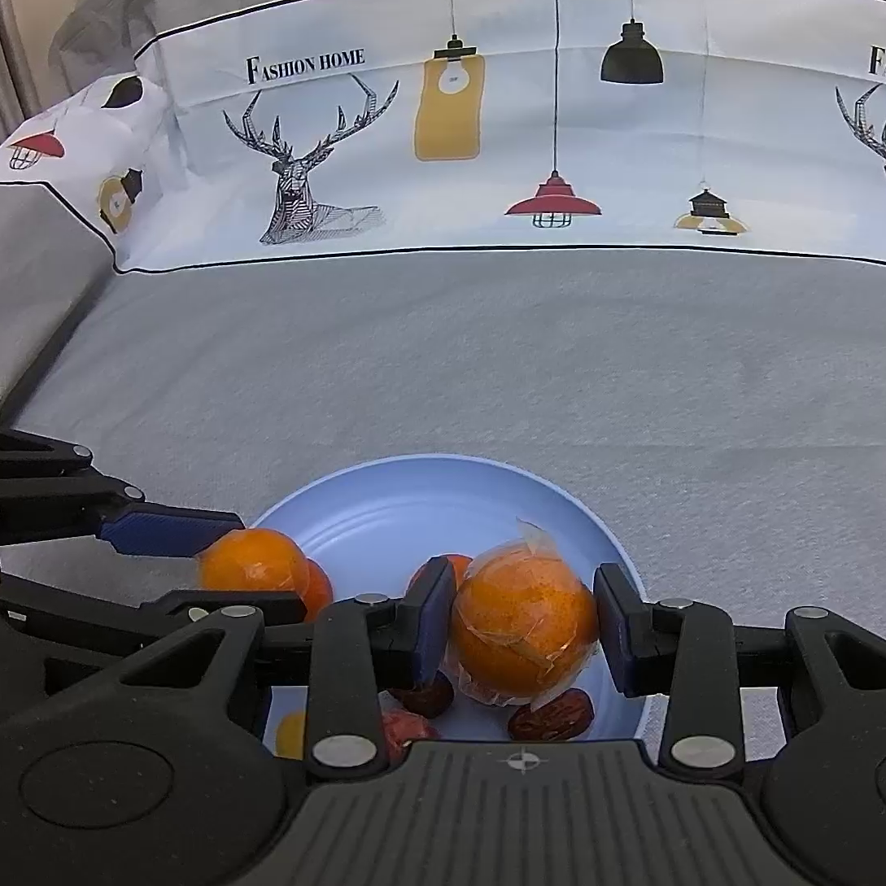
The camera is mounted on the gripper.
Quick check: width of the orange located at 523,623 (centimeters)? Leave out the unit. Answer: 3.1
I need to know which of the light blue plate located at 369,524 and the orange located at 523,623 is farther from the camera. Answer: light blue plate
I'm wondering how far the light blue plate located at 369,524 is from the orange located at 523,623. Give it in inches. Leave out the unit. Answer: 7.3
